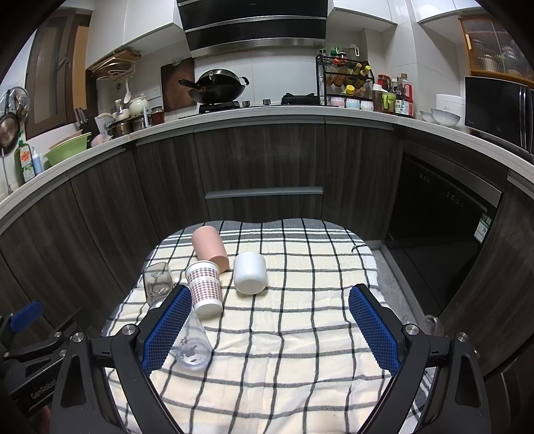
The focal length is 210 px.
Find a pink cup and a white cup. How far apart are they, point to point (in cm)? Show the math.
Pink cup: at (208, 246), depth ≈ 44.4 cm
White cup: at (249, 264), depth ≈ 38.9 cm
Gap across the image ≈ 10.1 cm
Depth gap = 44.4 - 38.9 = 5.5 cm
Distance = sqrt(gap across the image^2 + depth gap^2) = sqrt(10.1^2 + 5.5^2) = 11.5 cm
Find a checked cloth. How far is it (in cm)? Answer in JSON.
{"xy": [293, 365], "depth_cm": 26.7}
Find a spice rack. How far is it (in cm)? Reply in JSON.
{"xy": [323, 60], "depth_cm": 92.4}
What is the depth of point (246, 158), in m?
0.906
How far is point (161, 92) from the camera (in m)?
1.129
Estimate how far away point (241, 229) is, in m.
0.605
